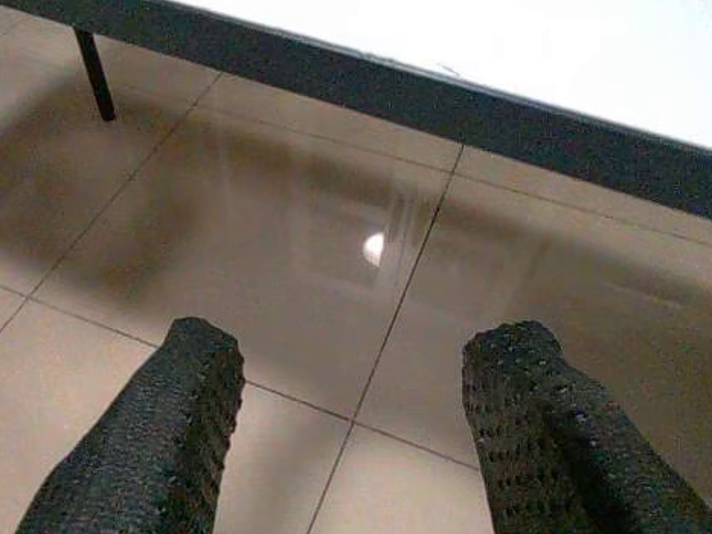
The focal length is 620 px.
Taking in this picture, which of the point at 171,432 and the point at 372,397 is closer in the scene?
the point at 171,432

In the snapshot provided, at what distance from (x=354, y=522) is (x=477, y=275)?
1.421 feet

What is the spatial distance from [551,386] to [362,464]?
2.482 ft

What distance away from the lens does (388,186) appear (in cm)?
110.3

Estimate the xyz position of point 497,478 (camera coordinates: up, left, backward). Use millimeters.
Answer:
(-32, -21, -92)

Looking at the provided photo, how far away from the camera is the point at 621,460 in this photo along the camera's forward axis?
6.7 cm

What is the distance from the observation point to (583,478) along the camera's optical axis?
0.067m

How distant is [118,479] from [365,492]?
764 mm

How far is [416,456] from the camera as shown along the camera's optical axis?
2.649ft

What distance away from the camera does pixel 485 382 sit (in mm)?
97

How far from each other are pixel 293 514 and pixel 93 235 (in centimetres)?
56.9

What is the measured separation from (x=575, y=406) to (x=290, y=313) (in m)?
0.865

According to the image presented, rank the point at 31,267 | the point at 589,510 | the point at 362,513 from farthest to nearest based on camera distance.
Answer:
the point at 31,267 → the point at 362,513 → the point at 589,510

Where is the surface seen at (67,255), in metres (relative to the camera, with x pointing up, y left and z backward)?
(0.019, 0.471, -0.972)

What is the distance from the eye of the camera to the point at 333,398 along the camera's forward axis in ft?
2.787

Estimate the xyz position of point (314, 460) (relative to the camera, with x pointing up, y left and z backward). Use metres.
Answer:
(-0.253, 0.055, -0.796)

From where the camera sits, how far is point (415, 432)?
82.8 cm

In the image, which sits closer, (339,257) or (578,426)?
(578,426)

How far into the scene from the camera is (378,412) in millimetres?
841

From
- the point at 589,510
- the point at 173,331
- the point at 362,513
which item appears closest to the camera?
the point at 589,510

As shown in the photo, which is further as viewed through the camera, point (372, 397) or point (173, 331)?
point (372, 397)

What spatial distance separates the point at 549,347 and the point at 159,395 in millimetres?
55

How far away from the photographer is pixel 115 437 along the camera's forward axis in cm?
6.4
